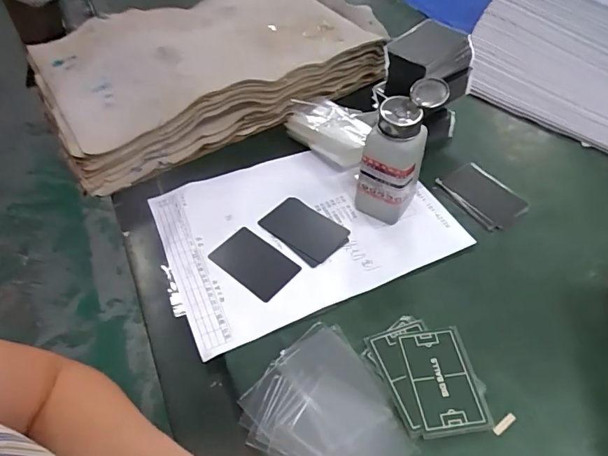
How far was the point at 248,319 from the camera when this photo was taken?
41.9 cm

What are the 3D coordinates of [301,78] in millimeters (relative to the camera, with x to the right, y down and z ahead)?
(-3, -193, 583)

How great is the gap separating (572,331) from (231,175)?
388 mm

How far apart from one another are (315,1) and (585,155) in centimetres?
47.4

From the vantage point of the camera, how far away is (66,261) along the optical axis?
1.391 metres

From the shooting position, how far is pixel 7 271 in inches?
53.52

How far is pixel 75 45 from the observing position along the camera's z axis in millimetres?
601

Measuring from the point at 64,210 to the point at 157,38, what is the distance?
116.6 centimetres

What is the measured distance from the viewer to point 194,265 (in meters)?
0.457

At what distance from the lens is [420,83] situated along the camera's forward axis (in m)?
0.435

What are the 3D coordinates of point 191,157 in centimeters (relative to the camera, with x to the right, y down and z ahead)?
(-13.9, -8.7, 55.5)

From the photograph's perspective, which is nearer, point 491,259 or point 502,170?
point 491,259

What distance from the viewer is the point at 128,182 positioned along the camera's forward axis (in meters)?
0.524

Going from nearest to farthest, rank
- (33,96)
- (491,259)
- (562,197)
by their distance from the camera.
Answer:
(491,259) → (562,197) → (33,96)

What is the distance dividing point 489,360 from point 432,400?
6.8 cm

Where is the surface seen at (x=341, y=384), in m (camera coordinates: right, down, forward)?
(0.032, 0.132, 0.379)

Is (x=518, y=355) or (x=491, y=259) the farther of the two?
(x=491, y=259)

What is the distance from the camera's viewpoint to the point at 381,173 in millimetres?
446

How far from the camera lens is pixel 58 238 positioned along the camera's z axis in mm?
1461

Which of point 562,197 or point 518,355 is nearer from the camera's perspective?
point 518,355

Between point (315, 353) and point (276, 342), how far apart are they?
3.7cm

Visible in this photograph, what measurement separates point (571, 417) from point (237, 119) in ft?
1.517

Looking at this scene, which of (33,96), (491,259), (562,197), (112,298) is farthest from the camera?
(33,96)
